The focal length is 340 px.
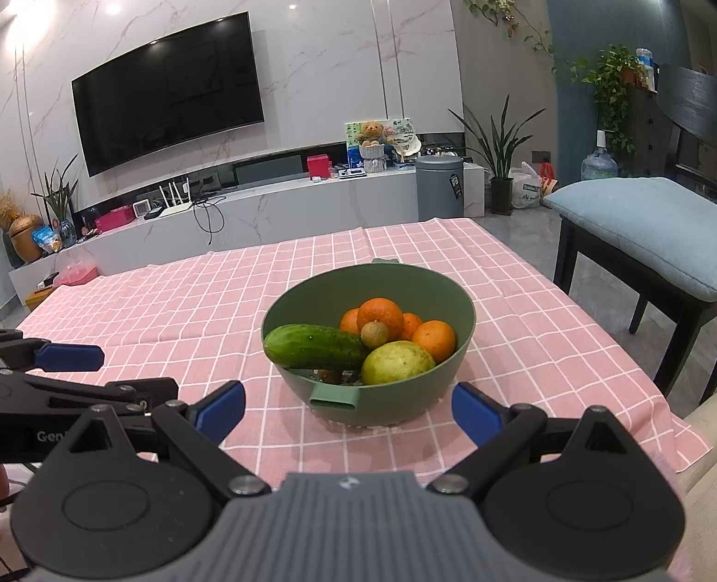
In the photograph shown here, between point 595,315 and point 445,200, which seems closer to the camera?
point 595,315

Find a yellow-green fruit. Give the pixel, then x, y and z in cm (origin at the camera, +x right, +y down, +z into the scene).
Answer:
(397,362), at (3.2, 5.8, 27.8)

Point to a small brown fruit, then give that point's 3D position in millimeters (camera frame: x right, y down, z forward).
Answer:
[373,332], at (14, 37, 311)

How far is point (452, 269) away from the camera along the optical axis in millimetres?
535

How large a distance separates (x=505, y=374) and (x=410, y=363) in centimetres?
12.0

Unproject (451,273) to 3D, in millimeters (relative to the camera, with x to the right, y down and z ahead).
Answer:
(144, -27, 522)

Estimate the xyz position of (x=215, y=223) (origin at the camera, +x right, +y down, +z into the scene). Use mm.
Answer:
(-788, -378, 1777)

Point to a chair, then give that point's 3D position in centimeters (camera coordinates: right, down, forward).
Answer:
[642, 227], at (44.9, -10.5, 40.3)

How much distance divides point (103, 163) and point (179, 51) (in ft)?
2.766

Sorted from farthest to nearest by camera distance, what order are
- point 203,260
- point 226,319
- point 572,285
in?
point 572,285
point 203,260
point 226,319

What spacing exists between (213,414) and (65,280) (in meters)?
2.323

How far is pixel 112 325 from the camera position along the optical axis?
0.504 meters

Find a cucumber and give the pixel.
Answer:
(316, 346)

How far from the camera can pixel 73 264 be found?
1.738 metres

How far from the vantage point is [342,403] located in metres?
0.221

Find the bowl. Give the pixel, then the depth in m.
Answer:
(420, 287), 0.373 m

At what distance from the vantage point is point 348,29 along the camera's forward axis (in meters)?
1.576

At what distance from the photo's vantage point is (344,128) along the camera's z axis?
1.875 metres

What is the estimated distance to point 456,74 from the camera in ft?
5.793

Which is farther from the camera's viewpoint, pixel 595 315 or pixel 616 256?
pixel 595 315

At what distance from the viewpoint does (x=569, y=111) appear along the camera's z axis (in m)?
1.894

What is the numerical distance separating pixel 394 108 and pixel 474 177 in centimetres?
62.0
